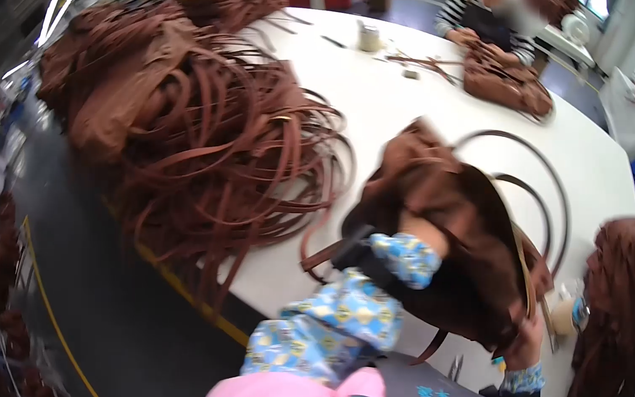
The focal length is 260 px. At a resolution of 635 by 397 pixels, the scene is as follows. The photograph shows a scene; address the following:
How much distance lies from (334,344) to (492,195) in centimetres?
25.7

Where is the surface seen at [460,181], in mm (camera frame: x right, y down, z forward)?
(177, -21, 286)

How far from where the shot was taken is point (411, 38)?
861 millimetres

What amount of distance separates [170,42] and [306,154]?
44.5 centimetres

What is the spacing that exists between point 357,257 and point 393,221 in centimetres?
6.9

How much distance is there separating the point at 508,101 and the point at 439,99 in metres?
0.259

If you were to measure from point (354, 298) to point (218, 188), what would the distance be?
37.5 centimetres

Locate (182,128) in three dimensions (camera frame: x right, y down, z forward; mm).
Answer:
(-262, -133, 438)

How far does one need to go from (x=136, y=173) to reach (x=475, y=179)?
60.8cm

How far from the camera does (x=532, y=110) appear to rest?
2.045 ft

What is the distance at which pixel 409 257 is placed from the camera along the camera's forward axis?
0.255m

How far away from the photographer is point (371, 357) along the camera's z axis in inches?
11.18

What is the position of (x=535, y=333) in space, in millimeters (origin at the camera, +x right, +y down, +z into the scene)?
(300, 191, 222)

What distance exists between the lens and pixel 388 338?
0.788 ft

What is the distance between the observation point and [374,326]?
0.236 meters

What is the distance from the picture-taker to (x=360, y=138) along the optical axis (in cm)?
64.5

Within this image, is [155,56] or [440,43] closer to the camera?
[155,56]

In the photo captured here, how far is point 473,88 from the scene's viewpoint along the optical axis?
0.674 m

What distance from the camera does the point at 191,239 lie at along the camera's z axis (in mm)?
504
